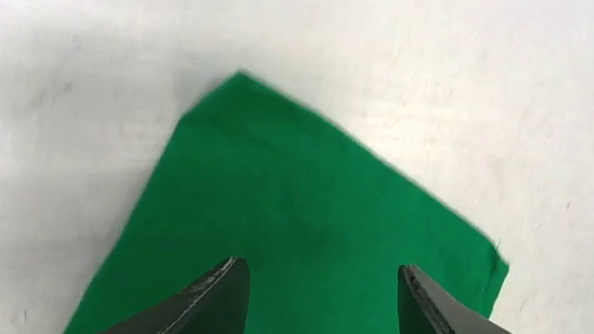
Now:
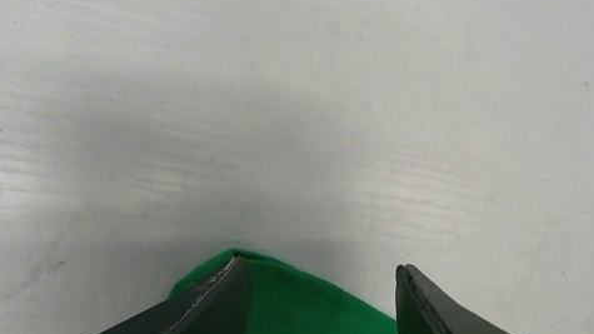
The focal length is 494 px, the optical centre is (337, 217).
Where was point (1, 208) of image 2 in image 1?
[2, 22]
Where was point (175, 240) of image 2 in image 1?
[180, 71]
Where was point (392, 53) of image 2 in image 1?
out of view
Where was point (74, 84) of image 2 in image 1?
out of view
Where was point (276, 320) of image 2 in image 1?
[282, 159]
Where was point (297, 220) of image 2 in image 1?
[298, 59]
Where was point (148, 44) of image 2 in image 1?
out of view
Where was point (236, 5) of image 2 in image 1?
out of view
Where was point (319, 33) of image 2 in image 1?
out of view
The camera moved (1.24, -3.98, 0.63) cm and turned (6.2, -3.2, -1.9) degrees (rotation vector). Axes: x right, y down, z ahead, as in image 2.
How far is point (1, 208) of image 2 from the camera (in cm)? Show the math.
Same point in image 1: (2, 22)
Lens distortion: too large to triangulate
Estimated depth ≈ 14.1 cm
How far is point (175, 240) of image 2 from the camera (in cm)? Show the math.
Same point in image 1: (180, 71)
Lens distortion: small
With the camera's turn undone = (180, 71) rotated by (-6.2, 3.2, 1.9) degrees = (217, 125)
Shift in y = 125 - 240 = -115 px
Pixels from centre = 125 - 217 = -92 px
Depth = (focal length · move down - pixels from centre · move ahead) / shift = (494 · (-3.98) - (-92) · 0.63) / (-115) = (-1966.12 - (-57.96)) / (-115) = -1908.16 / (-115) = 16.6 cm
